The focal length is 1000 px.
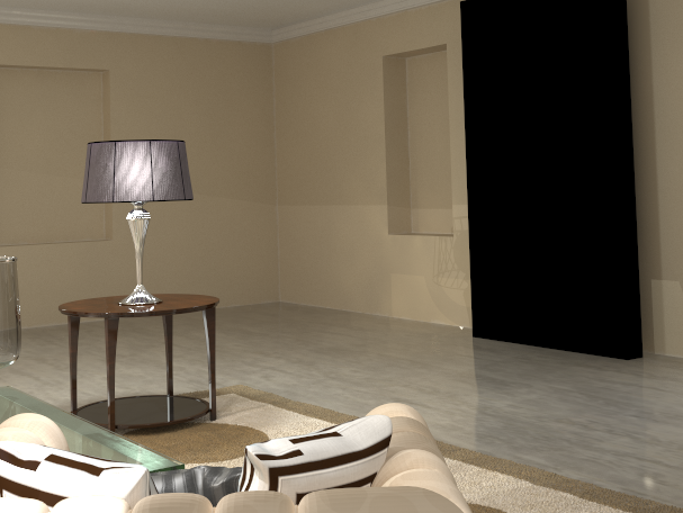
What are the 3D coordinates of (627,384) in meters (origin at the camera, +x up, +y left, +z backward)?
(-0.60, -1.35, -4.89)

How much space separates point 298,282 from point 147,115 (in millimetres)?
1889

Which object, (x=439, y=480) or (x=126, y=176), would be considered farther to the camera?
(x=126, y=176)

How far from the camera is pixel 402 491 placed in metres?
1.43

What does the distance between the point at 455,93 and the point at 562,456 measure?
3.60 metres

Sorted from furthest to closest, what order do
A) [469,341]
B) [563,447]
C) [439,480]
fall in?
[469,341]
[563,447]
[439,480]

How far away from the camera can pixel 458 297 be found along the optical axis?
691 centimetres

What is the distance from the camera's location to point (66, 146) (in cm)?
761

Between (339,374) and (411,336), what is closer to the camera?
(339,374)

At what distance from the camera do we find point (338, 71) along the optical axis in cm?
782

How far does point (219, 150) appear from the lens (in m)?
8.27

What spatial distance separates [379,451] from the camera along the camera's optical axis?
5.29 ft

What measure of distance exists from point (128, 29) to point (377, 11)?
6.53ft

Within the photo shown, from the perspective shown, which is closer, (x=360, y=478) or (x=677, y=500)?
(x=360, y=478)

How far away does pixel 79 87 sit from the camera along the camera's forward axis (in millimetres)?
7642

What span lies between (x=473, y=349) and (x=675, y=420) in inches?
75.2

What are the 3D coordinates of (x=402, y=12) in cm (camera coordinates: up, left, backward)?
(177, -45, -716)

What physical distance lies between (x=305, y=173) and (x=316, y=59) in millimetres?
959

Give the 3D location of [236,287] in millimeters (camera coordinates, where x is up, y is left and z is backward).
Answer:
(-256, 880, -8427)

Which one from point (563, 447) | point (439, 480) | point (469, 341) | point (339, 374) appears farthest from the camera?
point (469, 341)

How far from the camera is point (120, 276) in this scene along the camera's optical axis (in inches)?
307

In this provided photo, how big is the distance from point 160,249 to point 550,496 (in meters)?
5.29

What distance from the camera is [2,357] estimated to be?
249cm
